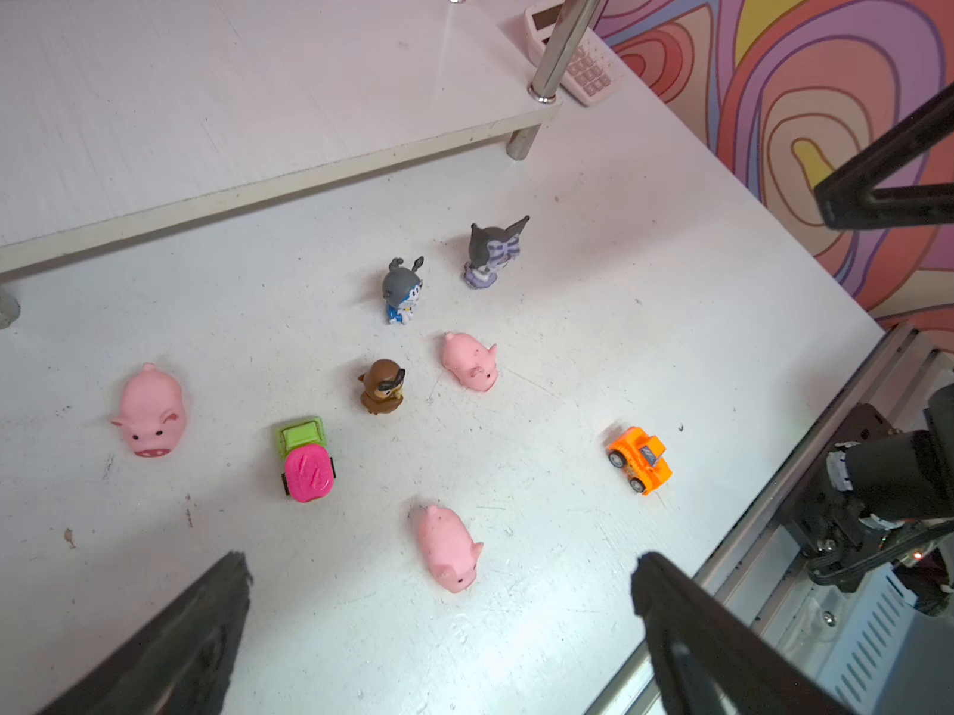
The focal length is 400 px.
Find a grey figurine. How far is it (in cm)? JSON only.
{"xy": [399, 284], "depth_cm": 29.0}
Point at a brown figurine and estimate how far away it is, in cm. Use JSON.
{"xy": [384, 378], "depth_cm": 25.3}
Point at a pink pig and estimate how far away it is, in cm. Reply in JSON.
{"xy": [153, 418], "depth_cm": 22.6}
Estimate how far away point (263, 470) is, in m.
0.252
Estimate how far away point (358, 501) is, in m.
0.258
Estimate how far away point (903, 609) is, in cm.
32.4
